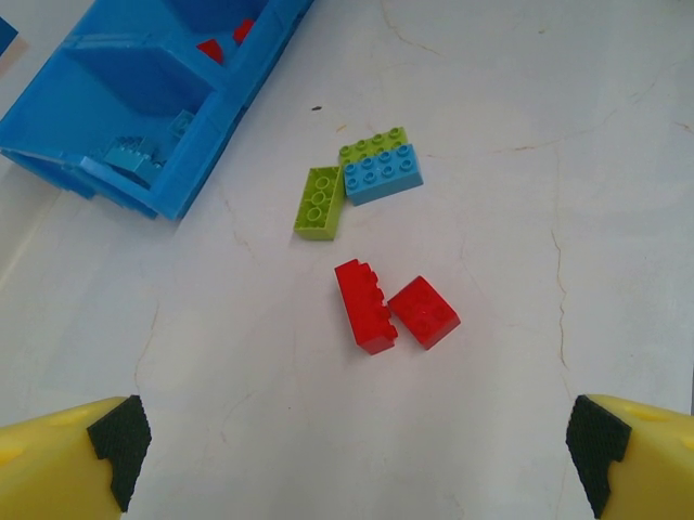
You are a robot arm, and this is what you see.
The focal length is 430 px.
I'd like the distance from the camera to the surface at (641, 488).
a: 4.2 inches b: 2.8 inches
b

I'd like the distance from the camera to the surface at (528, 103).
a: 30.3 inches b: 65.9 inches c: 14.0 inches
c

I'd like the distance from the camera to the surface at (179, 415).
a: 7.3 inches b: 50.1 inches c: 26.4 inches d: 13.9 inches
d

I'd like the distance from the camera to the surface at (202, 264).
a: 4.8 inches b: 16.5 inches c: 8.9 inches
b

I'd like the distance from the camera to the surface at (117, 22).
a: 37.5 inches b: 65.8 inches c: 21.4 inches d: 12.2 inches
c

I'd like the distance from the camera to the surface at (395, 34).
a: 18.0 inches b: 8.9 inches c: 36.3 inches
a

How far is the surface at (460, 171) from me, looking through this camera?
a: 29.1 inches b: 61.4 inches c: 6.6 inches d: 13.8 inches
d

